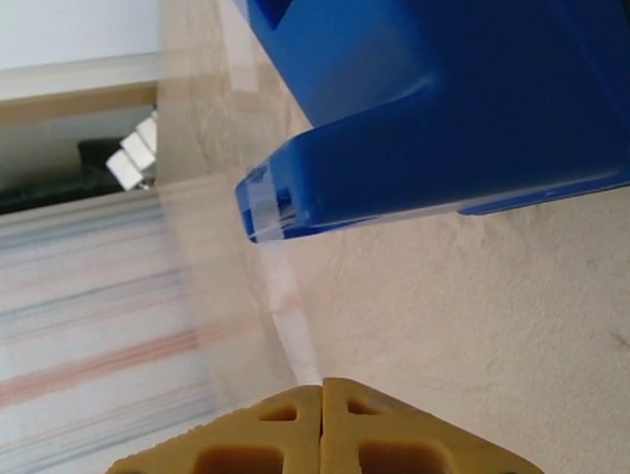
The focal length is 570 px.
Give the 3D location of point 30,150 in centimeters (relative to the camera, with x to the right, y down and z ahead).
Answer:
(-172.1, -52.7, 340.3)

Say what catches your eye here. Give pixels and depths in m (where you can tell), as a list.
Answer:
- blue tape dispenser (469, 36): 0.085 m
- tape strip (283, 295)

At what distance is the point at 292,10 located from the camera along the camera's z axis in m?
0.107

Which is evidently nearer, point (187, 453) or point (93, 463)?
point (187, 453)

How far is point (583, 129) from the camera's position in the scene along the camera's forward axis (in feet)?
0.294

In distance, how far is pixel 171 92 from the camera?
1.957 ft

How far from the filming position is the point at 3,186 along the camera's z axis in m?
3.576

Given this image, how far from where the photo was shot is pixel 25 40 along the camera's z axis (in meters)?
0.635

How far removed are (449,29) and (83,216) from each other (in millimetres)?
951

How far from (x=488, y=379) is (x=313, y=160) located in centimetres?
11.7

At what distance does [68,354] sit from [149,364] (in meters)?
0.125

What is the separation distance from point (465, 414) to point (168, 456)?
0.139m

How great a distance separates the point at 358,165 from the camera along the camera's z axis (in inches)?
3.20

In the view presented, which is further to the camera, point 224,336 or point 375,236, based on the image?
point 224,336

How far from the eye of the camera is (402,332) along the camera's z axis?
0.217m

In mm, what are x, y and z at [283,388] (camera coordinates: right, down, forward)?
(-23, 111, 423)

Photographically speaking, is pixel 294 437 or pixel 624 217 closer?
pixel 294 437

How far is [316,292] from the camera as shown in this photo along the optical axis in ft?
0.988
